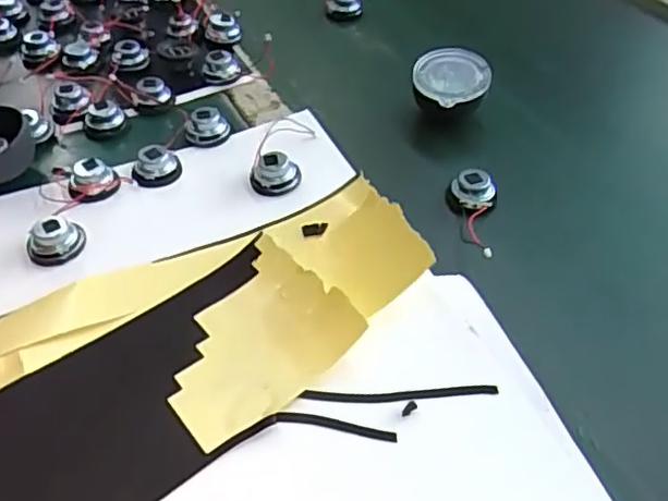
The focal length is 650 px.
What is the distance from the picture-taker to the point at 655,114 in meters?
0.65

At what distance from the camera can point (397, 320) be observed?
0.38 m

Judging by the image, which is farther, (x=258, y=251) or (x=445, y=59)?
(x=445, y=59)

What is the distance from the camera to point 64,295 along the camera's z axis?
39.8 cm

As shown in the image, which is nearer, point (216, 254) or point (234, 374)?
point (234, 374)

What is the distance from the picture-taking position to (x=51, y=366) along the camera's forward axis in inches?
14.47

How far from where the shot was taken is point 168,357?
0.37 meters

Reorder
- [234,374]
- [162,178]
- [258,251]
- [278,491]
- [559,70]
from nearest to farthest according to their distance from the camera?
[278,491] < [234,374] < [258,251] < [162,178] < [559,70]

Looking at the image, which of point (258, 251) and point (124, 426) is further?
point (258, 251)

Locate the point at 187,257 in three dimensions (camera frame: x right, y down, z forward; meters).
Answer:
(-0.095, 0.005, 0.426)

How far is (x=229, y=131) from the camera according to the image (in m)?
0.52

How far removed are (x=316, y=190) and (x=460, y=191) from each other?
0.345 feet

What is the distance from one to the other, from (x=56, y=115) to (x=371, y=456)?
0.39 meters

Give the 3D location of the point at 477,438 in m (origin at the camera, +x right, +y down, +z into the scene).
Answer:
(0.074, 0.097, 0.336)

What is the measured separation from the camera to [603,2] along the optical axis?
70.4 centimetres

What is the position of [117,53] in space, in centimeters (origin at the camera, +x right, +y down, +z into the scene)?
(-19.7, -17.9, 59.4)

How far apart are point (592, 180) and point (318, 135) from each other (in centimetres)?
31.0

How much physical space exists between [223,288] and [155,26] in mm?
351

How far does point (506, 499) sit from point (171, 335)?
0.20 metres

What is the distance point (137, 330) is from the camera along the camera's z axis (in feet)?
1.27

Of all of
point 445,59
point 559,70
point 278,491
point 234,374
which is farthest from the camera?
point 559,70

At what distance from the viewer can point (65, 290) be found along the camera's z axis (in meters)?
0.40
